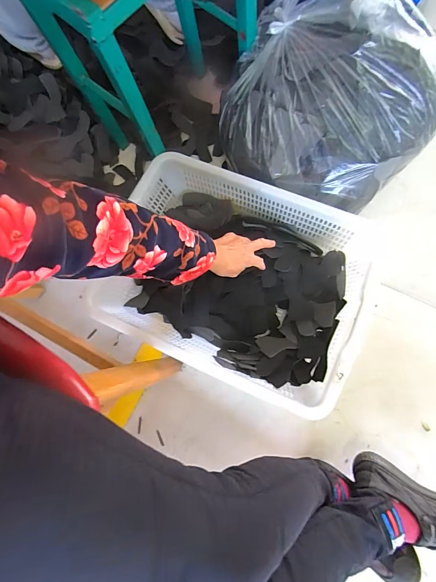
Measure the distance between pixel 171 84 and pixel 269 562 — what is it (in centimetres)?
104.3

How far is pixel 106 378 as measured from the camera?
48.6 cm

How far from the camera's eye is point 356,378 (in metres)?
0.741

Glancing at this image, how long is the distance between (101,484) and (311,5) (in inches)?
35.14

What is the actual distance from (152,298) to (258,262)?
29.9 centimetres

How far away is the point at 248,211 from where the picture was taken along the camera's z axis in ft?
2.506

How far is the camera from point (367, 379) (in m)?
0.737

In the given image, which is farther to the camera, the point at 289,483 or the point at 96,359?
the point at 96,359

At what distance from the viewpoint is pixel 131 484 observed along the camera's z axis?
30.3 centimetres

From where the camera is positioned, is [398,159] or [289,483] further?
[398,159]

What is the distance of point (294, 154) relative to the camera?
0.645m

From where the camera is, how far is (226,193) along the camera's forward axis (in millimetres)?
736

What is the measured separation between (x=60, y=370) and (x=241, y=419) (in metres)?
0.470

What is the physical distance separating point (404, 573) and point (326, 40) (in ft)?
3.105

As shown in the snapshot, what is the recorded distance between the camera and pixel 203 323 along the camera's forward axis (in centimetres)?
73.8

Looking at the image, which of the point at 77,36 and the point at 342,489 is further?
the point at 77,36

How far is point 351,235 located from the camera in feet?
2.197

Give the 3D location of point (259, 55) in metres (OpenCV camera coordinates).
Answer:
(0.093, -0.525, 0.651)

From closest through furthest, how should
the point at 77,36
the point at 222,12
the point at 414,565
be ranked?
the point at 414,565 < the point at 222,12 < the point at 77,36

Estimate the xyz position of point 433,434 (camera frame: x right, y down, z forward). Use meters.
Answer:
(0.466, 0.306, 0.693)

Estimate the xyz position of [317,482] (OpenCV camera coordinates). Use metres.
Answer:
(0.157, 0.297, 0.516)

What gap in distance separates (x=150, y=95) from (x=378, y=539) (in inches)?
43.10

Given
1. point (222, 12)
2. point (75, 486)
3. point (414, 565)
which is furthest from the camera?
point (222, 12)
